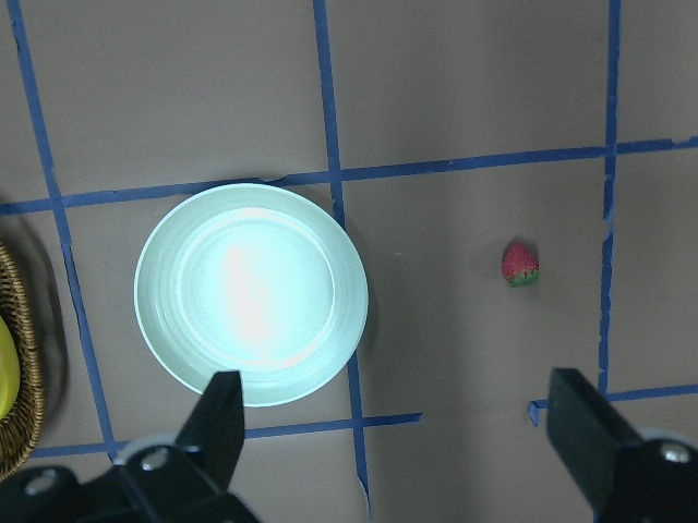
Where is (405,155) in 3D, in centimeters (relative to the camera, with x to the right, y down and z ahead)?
(4.0, -9.0, 43.7)

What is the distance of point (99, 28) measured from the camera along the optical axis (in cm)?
40.5

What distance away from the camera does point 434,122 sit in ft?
1.415

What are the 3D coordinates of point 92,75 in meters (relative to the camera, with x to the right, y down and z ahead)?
(-0.216, -0.150, 0.413)

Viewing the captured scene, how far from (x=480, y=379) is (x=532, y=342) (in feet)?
0.199

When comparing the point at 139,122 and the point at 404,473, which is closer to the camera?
the point at 139,122

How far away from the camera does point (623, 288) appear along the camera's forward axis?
1.547 ft

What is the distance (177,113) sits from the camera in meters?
0.422

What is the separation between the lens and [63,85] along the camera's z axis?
414 mm

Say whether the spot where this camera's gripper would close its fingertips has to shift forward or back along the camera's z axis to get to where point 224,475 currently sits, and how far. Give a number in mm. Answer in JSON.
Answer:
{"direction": "back", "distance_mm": 36}

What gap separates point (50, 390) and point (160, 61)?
31.8 centimetres

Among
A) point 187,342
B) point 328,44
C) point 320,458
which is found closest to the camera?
point 328,44

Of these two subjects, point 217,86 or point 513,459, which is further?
point 513,459

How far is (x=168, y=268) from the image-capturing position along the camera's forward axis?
1.445ft

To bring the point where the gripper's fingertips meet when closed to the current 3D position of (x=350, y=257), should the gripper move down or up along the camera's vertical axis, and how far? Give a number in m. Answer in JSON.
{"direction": "up", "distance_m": 0.040}

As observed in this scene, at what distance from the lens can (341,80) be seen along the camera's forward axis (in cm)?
42.1

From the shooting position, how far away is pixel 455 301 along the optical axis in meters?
0.469

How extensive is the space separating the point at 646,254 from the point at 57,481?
0.492m

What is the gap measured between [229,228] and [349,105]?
0.146 m

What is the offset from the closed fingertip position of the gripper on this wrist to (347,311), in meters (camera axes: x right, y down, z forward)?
(-0.021, 0.007, 0.294)

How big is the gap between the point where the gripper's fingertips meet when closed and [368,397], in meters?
0.342

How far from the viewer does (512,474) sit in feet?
1.685

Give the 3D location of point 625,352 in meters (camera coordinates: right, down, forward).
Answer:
(0.256, 0.089, 0.487)

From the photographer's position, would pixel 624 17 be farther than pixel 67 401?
No

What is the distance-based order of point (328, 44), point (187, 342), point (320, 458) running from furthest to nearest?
point (320, 458)
point (187, 342)
point (328, 44)

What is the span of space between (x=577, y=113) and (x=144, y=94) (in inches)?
14.28

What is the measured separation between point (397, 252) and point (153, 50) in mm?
262
